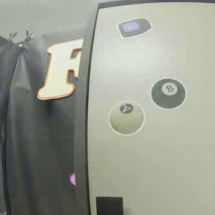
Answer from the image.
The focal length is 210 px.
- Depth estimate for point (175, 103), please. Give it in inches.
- 9.3 in
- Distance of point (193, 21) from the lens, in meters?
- 0.285 m
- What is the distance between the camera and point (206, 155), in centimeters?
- 20.5 cm
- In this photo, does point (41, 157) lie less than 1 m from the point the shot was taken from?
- yes
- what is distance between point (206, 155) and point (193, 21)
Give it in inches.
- 9.0 in
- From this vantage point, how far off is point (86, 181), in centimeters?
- 22.8 cm
